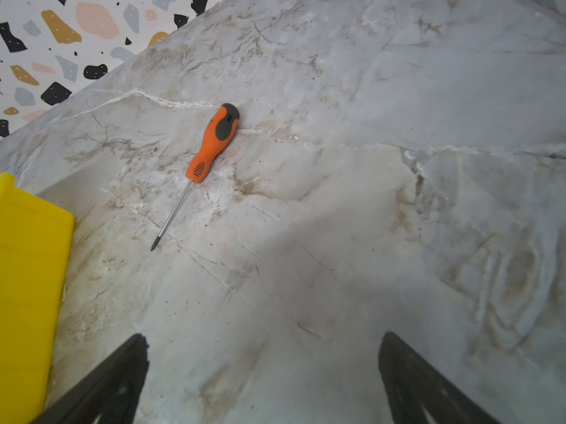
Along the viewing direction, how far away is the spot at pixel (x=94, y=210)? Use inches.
10.6in

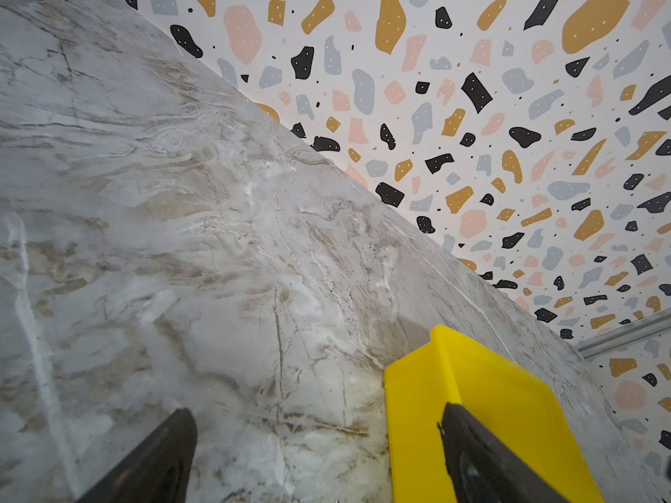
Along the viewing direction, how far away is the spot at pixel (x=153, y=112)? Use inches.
10.8in

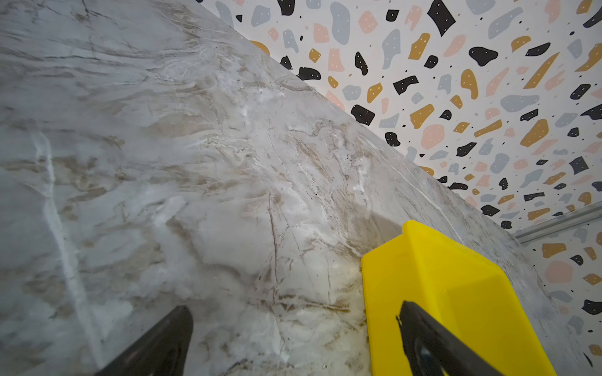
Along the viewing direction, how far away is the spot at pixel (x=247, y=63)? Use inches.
12.9in

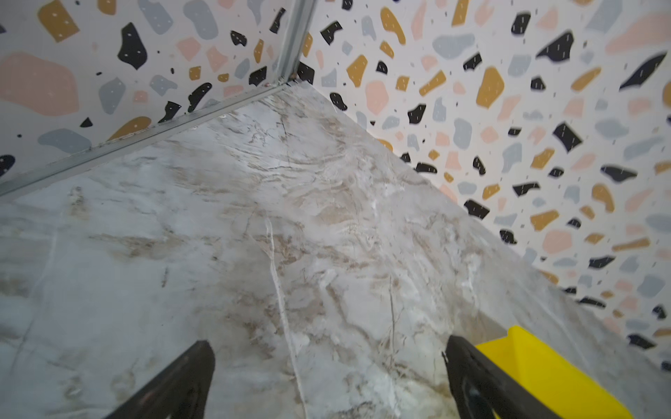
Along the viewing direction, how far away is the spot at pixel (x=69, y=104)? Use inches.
9.2in

